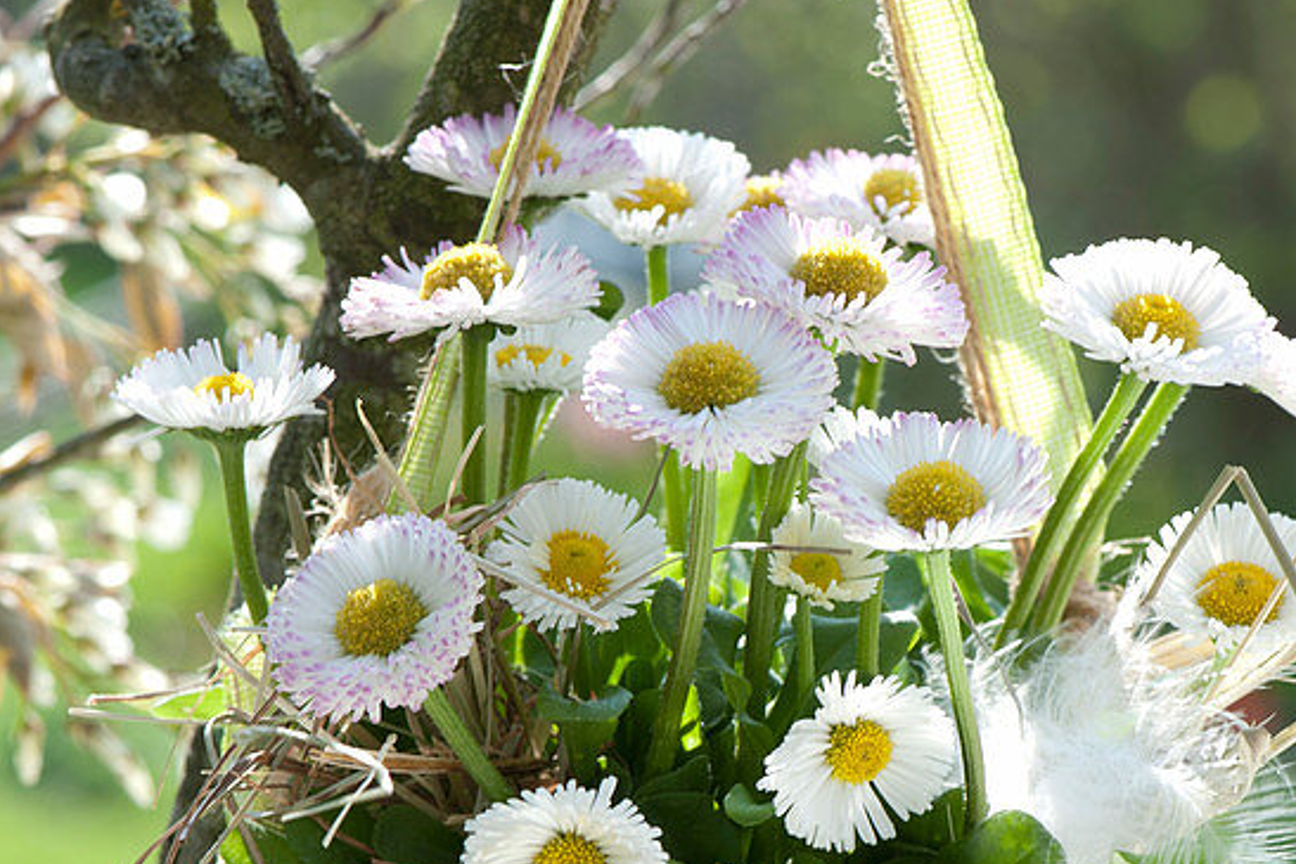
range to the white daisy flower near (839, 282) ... 22.9 inches
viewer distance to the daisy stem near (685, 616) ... 22.9 inches
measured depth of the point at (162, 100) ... 26.5 inches
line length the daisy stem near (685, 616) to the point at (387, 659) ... 2.1 inches
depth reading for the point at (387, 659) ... 21.6 inches
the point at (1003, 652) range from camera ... 23.6 inches
